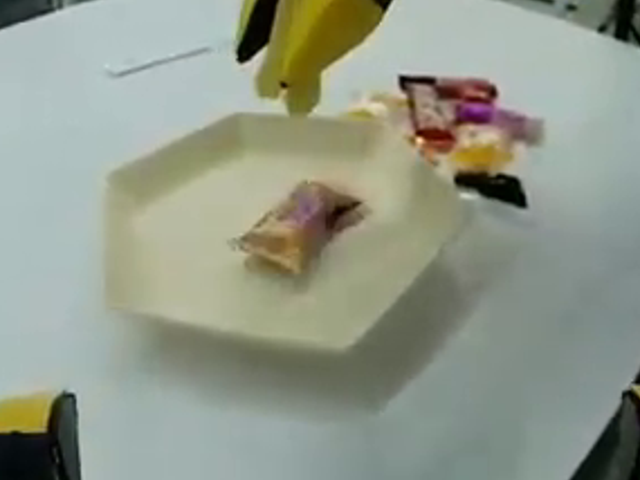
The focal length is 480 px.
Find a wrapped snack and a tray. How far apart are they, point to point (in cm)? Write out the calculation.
Wrapped snack: pixel (299, 223), depth ~ 26.1 cm
Tray: pixel (178, 274), depth ~ 25.3 cm
Gap in the image plane ~ 7.4 cm
Depth gap = 26.1 - 25.3 = 0.8 cm
Distance = sqrt(gap in the image plane**2 + depth gap**2) = sqrt(7.4**2 + 0.8**2) = 7.4 cm
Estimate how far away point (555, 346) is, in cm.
21.9
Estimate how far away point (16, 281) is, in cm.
24.5
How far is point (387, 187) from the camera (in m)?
0.323
